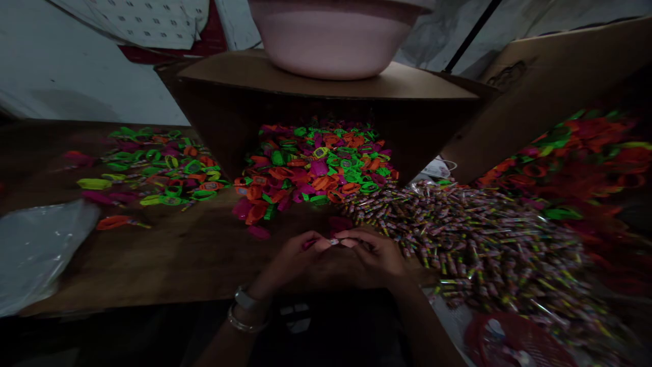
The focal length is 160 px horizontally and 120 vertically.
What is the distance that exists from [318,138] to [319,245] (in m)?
0.499

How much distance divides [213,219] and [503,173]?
94.4cm

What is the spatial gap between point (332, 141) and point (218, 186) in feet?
1.403

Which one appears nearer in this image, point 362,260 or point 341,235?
point 362,260

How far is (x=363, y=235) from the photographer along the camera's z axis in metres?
0.252

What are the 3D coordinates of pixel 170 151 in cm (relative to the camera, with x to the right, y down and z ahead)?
(-58.5, -16.9, 62.2)

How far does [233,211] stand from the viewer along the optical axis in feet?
1.394

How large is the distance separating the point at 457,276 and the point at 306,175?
1.539 ft

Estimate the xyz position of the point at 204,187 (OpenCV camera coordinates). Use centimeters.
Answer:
(-33.6, 1.2, 46.4)

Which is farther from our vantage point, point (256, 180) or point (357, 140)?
point (357, 140)

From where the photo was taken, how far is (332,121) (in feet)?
2.425

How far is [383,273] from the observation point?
0.223 meters

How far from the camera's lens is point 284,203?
451 millimetres

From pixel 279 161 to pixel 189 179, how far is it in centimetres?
27.8

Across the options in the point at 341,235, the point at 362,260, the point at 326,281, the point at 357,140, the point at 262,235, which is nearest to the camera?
the point at 362,260

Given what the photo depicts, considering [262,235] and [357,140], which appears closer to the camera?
[262,235]

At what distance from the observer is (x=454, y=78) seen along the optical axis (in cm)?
35.0

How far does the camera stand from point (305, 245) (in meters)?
0.265

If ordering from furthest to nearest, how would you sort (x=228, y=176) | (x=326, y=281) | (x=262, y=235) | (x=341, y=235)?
1. (x=228, y=176)
2. (x=262, y=235)
3. (x=326, y=281)
4. (x=341, y=235)

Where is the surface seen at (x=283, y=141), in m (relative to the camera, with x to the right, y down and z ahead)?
(-0.125, -0.192, 0.545)

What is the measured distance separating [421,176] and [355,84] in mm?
491

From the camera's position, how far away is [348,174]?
47.7 centimetres

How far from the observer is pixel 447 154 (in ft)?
2.629
